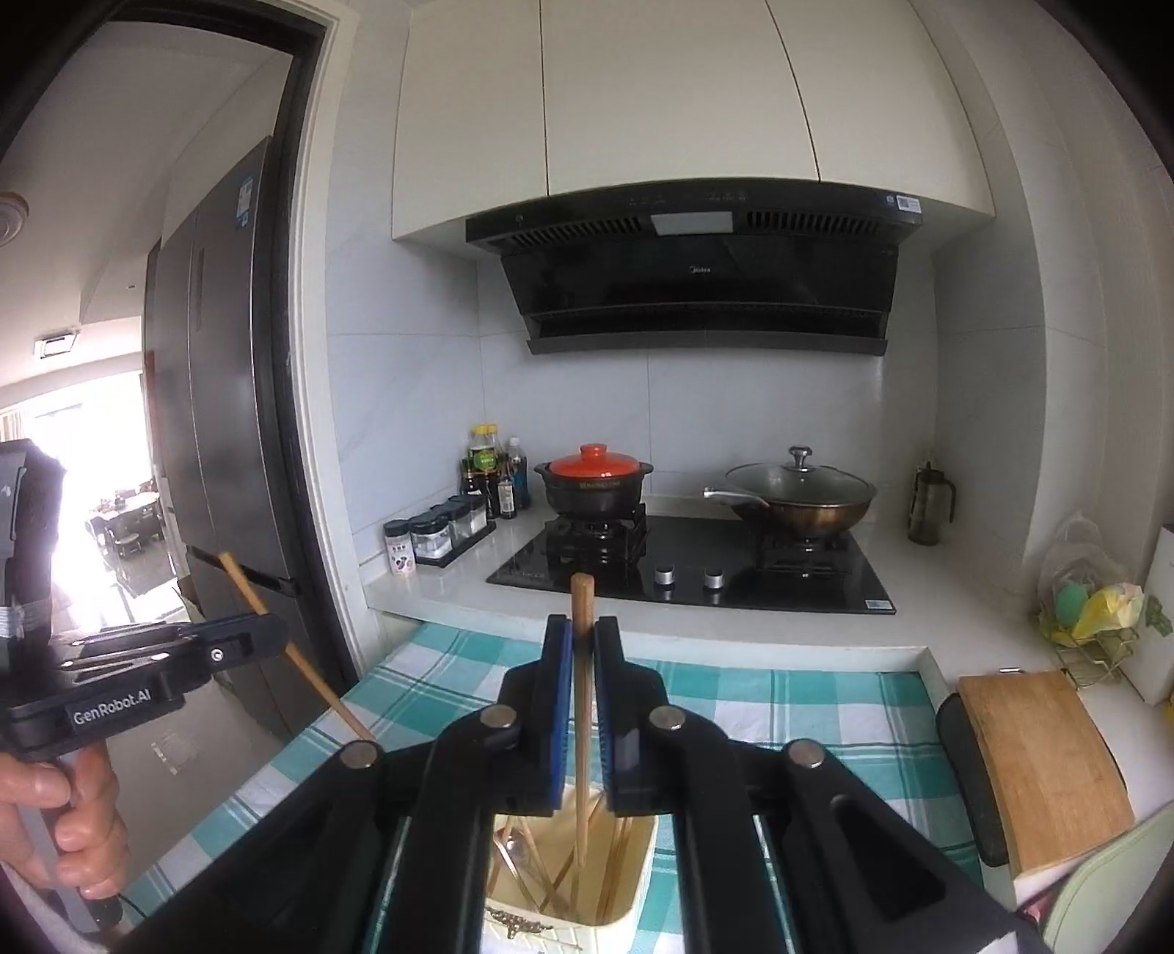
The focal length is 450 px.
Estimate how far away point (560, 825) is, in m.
0.334
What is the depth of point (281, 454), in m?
0.734
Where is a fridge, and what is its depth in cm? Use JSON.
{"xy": [210, 352], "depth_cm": 78.2}
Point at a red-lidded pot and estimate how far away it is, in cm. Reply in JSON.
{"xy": [588, 485], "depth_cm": 88.2}
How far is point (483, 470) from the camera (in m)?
1.173
